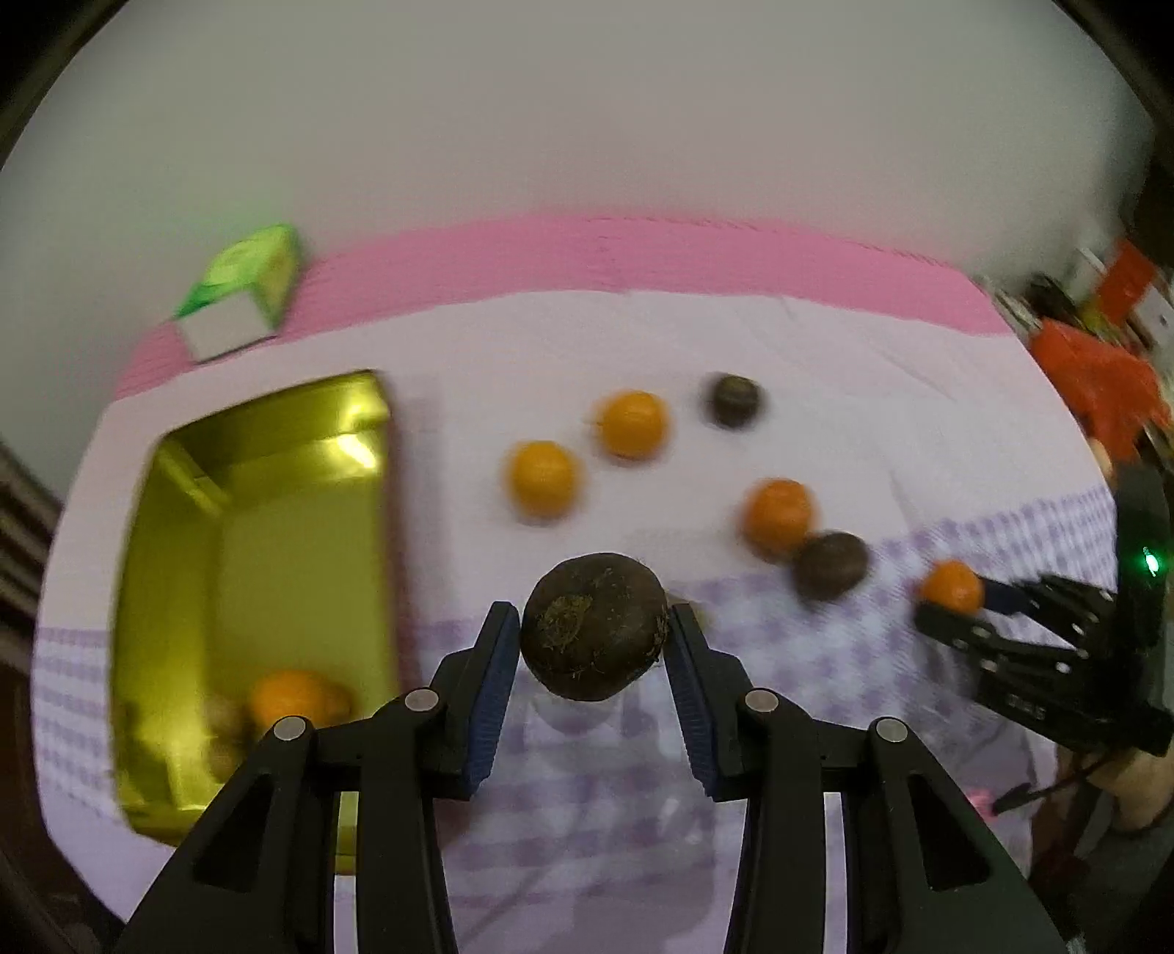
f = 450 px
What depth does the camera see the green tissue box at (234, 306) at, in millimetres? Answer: 263 millimetres
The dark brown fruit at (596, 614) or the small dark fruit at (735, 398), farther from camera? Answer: the small dark fruit
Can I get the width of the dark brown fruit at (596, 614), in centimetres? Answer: 4.1 centimetres
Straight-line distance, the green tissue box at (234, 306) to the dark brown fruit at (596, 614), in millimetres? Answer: 383 millimetres
